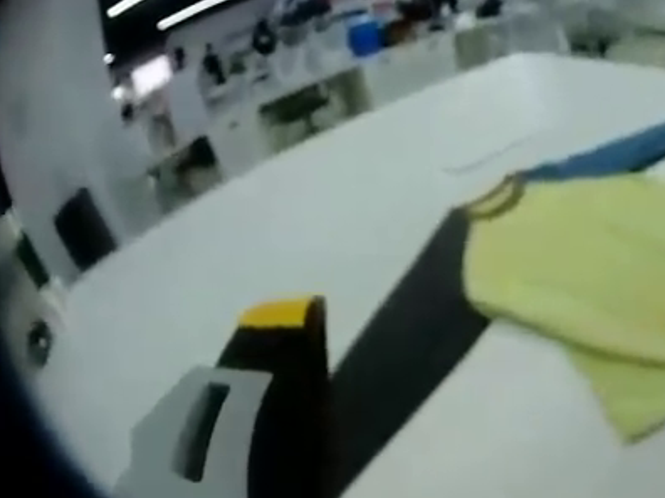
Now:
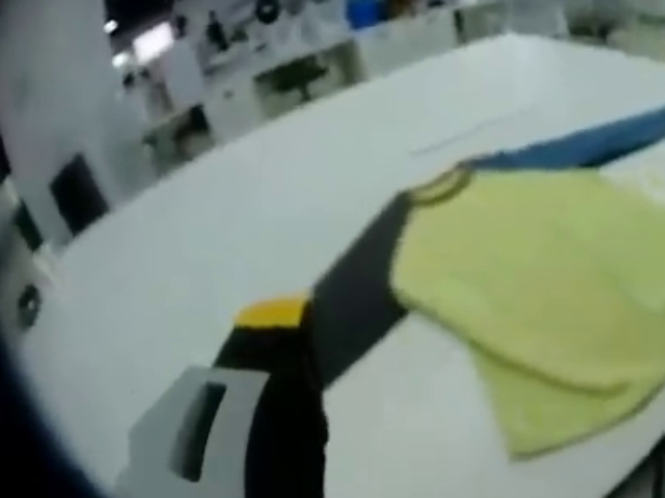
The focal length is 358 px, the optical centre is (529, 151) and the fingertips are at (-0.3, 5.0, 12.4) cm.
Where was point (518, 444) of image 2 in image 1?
[628, 426]
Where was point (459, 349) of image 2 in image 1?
[551, 348]
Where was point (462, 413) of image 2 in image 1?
[566, 407]
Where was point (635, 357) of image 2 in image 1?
out of view
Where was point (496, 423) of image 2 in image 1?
[601, 410]
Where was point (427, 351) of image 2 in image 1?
[519, 354]
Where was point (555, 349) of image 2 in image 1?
[642, 334]
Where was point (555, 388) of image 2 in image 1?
[649, 368]
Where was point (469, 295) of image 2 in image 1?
[548, 297]
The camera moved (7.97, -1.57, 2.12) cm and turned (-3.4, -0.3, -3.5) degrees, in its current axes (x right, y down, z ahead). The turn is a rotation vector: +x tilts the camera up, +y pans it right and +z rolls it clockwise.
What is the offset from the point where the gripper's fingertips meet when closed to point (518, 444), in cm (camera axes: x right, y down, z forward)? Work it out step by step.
In image 1: (628, 426)
Lens distortion: too large to triangulate
Depth ≈ 21.8 cm
Right of the camera ≈ -0.9 cm
Down from the camera ≈ 23.9 cm
Offset = (right, down, depth) − fingertips = (-0.9, 23.9, 21.8) − (-0.3, 5.0, 12.4) = (-0.6, 18.9, 9.4) cm
Between the fingers? no
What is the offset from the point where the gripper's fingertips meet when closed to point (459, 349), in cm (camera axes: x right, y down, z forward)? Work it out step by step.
In image 1: (551, 348)
Lens distortion: too large to triangulate
Depth ≈ 30.4 cm
Right of the camera ≈ -6.8 cm
Down from the camera ≈ 19.3 cm
Offset = (right, down, depth) − fingertips = (-6.8, 19.3, 30.4) − (-0.3, 5.0, 12.4) = (-6.5, 14.3, 18.0) cm
Between the fingers? no
